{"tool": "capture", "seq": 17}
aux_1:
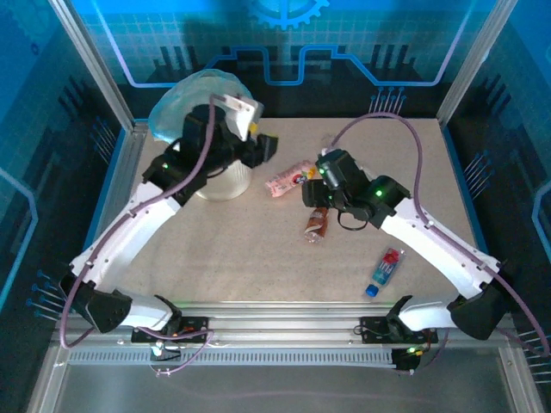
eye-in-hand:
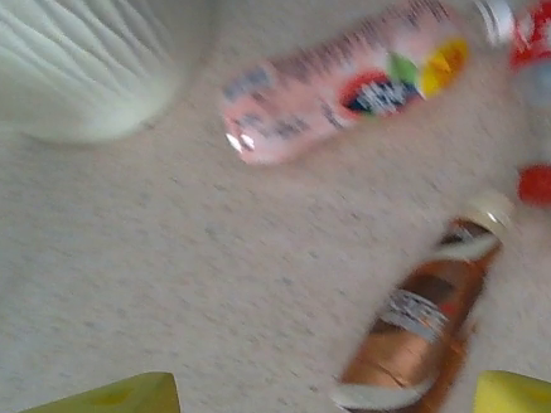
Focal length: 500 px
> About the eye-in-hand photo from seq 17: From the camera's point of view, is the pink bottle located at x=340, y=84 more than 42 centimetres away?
no
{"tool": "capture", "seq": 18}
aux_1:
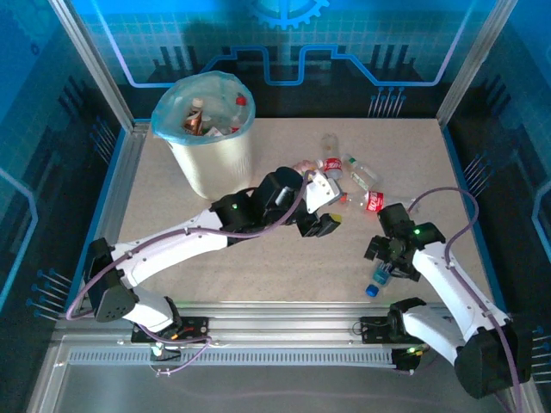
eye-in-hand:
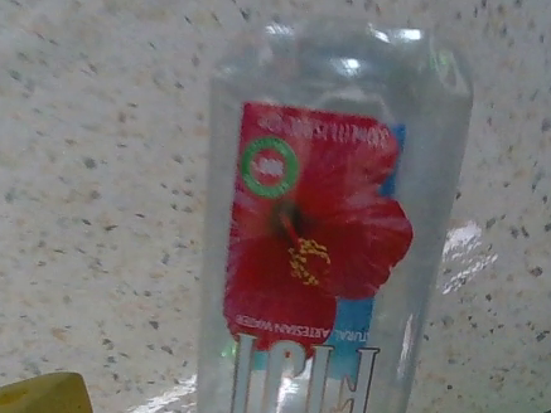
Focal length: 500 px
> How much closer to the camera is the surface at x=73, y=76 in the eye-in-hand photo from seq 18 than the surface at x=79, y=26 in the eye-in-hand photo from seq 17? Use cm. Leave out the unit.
14.7
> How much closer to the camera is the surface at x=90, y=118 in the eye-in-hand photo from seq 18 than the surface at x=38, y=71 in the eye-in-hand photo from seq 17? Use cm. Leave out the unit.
16.0
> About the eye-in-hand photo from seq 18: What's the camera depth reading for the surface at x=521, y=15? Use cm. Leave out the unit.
14.1
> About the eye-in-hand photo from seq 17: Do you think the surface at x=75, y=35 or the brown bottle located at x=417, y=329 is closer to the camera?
brown bottle located at x=417, y=329
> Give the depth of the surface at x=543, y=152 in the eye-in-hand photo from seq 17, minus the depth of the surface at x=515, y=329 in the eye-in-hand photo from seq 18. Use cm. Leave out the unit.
14.2
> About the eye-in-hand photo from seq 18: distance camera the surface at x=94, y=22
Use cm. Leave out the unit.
15.2
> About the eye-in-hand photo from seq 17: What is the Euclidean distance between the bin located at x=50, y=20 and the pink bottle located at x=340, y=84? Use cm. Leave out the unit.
17.4
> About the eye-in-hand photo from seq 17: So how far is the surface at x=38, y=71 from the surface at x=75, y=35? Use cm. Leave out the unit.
3.4
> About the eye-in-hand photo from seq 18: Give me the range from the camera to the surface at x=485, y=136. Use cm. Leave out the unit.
14.9
